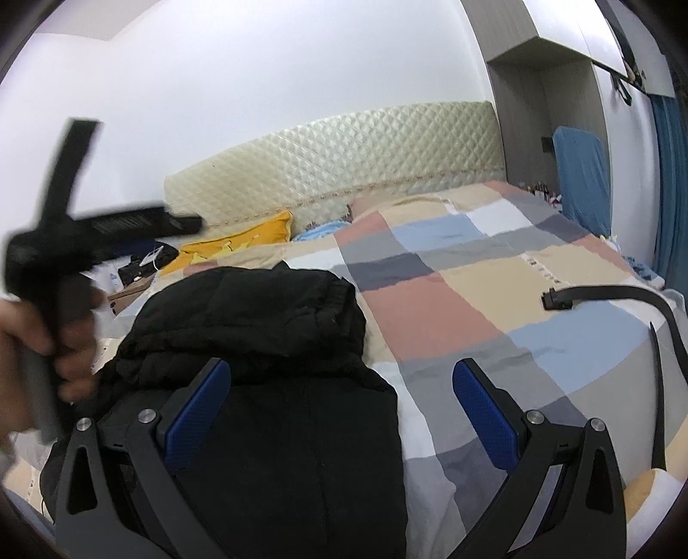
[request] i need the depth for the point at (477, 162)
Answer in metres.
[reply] 1.021 metres.
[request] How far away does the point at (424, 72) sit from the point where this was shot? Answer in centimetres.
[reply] 94.0 centimetres.
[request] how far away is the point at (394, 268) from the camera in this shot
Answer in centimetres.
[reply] 64.4 centimetres.
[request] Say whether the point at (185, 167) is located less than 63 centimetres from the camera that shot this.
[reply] No.
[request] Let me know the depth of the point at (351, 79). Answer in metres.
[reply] 0.985 metres.
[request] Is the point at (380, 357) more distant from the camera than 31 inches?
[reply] No.
